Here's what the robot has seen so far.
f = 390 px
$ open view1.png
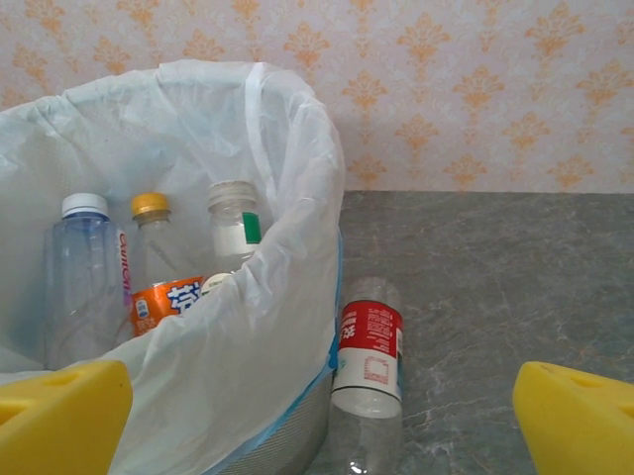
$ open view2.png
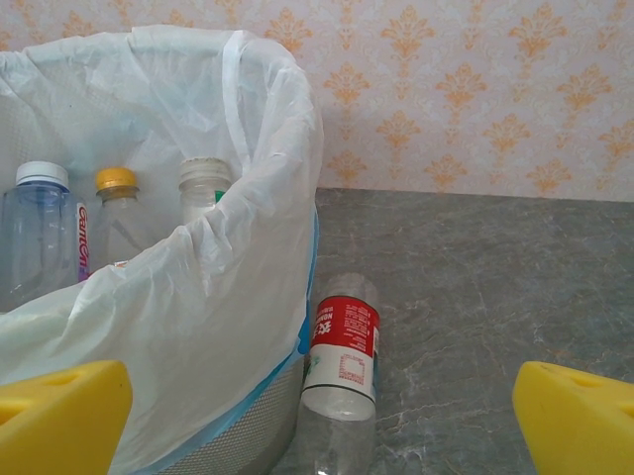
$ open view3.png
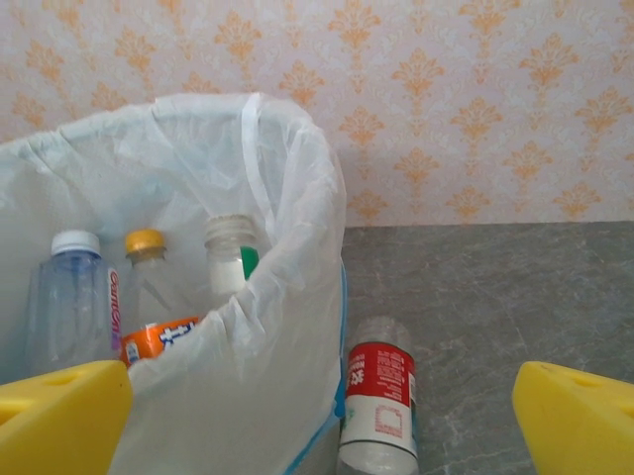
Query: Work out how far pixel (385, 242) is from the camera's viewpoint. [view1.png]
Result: 53.0 centimeters
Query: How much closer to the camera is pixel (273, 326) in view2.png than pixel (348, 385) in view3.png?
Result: 17.6 centimeters
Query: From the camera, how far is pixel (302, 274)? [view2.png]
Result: 17.8 centimeters
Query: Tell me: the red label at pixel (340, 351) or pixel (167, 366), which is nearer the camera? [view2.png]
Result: pixel (167, 366)
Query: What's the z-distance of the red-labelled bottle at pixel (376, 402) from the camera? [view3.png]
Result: 31.3 centimeters
